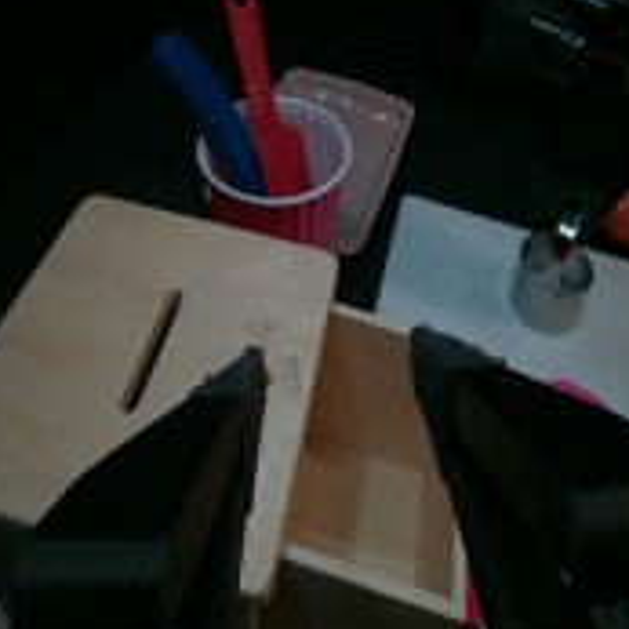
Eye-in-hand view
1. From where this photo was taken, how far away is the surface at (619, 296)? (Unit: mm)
466 millimetres
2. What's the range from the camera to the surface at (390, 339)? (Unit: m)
0.300 metres
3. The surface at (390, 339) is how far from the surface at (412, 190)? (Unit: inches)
10.0 inches
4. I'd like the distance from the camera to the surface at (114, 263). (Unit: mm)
282 millimetres
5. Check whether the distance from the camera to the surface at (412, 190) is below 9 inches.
no
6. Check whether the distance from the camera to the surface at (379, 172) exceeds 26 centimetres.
yes
